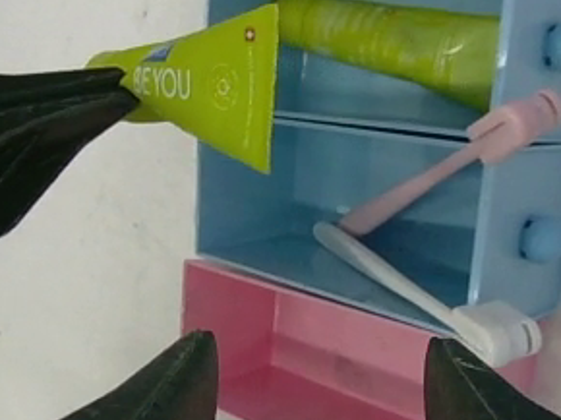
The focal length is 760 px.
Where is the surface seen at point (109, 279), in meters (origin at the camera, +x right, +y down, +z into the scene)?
(-0.128, 0.053, 0.579)

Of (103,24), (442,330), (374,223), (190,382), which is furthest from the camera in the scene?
(103,24)

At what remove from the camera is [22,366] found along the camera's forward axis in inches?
26.94

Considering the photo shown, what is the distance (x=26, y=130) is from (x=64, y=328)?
0.394 meters

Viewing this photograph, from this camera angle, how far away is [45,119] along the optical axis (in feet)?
0.879

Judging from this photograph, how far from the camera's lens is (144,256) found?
54.5cm

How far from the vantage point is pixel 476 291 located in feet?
0.885

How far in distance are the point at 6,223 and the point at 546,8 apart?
21.7cm

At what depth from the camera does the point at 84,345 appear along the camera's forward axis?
1.996ft

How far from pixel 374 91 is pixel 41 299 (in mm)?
385

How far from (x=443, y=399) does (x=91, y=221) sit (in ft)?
1.648

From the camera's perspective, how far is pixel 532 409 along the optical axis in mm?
99

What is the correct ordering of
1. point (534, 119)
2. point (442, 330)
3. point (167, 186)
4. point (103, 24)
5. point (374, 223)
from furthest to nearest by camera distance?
point (103, 24) > point (167, 186) > point (374, 223) > point (442, 330) > point (534, 119)

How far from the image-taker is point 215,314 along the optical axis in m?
0.414

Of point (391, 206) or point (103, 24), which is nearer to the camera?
point (391, 206)

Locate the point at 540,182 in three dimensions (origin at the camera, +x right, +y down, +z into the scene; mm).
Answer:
(102, -11, 293)

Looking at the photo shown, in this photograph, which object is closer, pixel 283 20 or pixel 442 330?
pixel 442 330

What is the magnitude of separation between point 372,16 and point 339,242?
109 millimetres

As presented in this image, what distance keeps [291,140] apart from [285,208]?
0.124ft

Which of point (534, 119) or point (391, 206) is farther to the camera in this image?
point (391, 206)

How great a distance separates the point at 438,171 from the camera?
0.951 ft

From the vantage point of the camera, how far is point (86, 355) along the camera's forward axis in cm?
60.7

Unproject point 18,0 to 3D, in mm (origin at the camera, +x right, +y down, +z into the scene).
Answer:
(-214, -171, 650)
